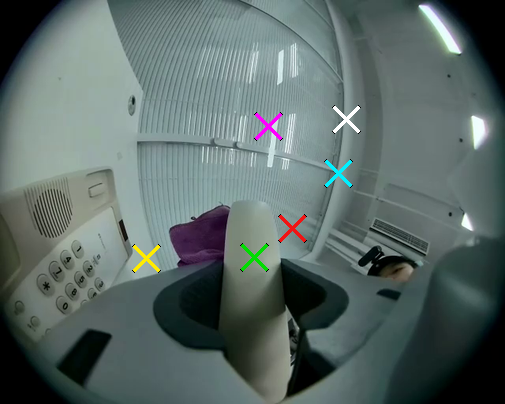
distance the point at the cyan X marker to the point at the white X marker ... 671 mm
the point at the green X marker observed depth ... 98 mm
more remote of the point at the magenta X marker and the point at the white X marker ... The point at the white X marker
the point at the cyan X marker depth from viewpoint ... 1176 mm
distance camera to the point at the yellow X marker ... 387 mm
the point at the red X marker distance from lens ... 1055 mm
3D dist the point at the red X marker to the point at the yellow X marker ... 1063 mm
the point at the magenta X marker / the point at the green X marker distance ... 697 mm
